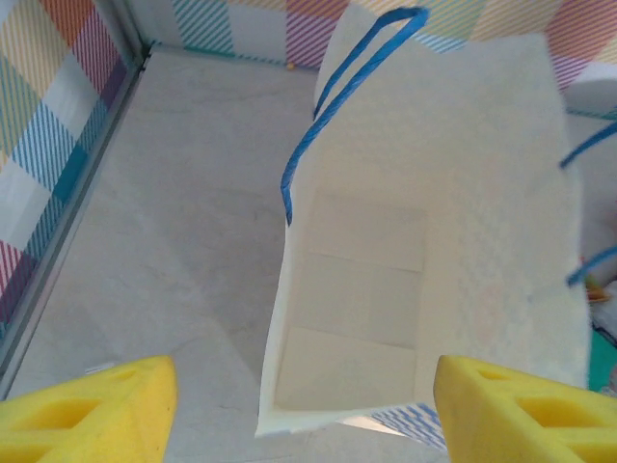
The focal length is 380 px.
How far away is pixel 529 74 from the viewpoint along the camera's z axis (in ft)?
0.826

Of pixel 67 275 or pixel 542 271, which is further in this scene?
pixel 67 275

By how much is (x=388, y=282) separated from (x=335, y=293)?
0.226 feet

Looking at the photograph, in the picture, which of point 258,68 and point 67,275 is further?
point 258,68

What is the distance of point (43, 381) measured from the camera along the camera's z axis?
415 millimetres

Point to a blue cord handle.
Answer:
(337, 97)

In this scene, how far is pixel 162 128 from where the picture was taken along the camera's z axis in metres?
0.550

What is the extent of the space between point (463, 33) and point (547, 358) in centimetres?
47.6

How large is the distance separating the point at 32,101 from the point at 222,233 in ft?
0.918

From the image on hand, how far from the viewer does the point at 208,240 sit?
0.486 m

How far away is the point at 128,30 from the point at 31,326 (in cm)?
46.0

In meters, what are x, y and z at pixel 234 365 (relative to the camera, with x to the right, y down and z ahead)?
(-0.077, 0.150, 0.429)

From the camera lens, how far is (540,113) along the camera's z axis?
0.824ft

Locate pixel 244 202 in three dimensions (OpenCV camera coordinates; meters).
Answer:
(-0.079, -0.041, 0.509)

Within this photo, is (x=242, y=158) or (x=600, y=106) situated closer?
(x=242, y=158)

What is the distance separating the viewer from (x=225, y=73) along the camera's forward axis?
0.594m

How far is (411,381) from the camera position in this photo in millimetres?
430

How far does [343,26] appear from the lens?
0.896 ft
